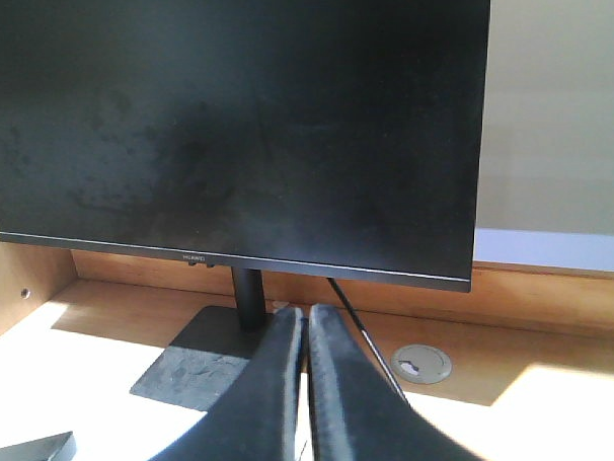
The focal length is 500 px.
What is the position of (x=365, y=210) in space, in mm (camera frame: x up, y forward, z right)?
(18, 438, 51)

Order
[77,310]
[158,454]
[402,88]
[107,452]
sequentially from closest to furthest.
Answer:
1. [158,454]
2. [402,88]
3. [107,452]
4. [77,310]

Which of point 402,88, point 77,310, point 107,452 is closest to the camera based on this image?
point 402,88

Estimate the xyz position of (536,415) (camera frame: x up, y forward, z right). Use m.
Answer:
(-0.183, 0.504, 0.226)

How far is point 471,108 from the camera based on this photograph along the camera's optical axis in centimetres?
37.8

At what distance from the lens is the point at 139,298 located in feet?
2.534

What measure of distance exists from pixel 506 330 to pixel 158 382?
0.424 metres

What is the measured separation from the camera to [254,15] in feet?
1.332

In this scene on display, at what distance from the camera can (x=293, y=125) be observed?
0.431 meters

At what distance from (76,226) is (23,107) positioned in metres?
0.136

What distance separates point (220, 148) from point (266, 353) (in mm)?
390

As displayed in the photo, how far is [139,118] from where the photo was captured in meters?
0.480

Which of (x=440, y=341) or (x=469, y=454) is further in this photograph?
(x=440, y=341)

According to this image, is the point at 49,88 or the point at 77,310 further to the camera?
the point at 77,310

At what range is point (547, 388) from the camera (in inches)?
21.10

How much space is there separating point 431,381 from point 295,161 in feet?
0.968

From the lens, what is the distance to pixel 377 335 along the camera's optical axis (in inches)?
25.19

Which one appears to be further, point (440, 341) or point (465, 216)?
point (440, 341)

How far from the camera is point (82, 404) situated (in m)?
0.569

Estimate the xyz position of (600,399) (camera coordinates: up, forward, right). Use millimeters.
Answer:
(-171, 515, 296)

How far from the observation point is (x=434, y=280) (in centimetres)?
43.9

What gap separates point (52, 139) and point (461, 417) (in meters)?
0.510

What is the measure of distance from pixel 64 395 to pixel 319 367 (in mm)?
592
